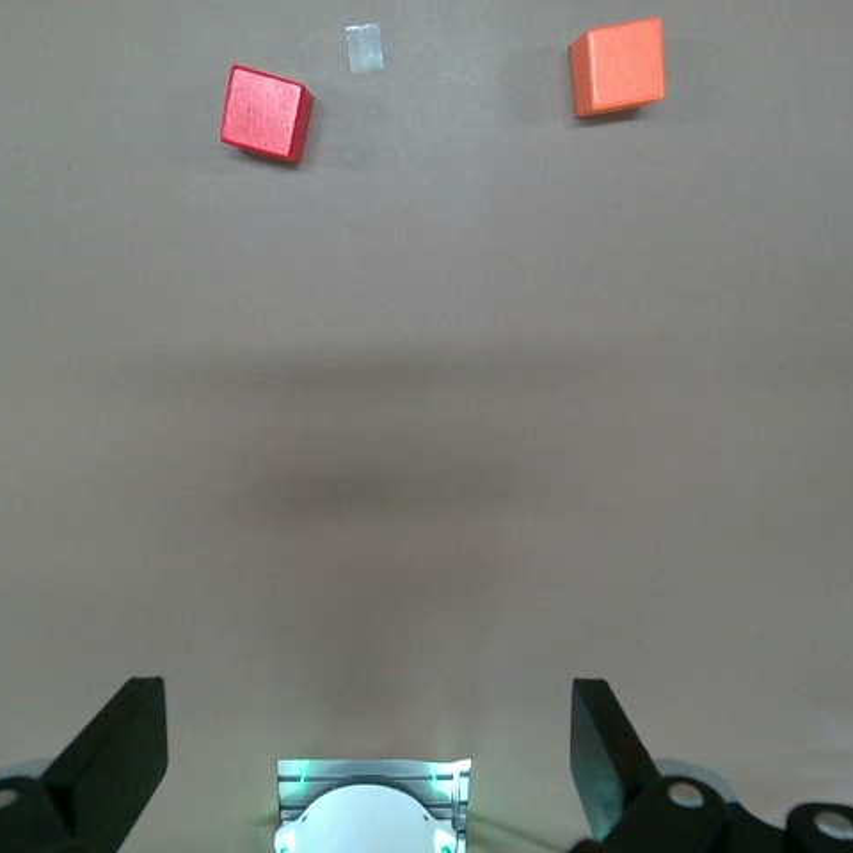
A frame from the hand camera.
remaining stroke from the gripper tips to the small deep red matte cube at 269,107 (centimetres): 31.9
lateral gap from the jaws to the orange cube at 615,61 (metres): 0.144 right
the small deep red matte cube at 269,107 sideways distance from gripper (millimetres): 88 left
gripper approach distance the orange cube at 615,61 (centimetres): 31.7
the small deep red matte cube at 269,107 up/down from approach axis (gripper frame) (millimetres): 255 up
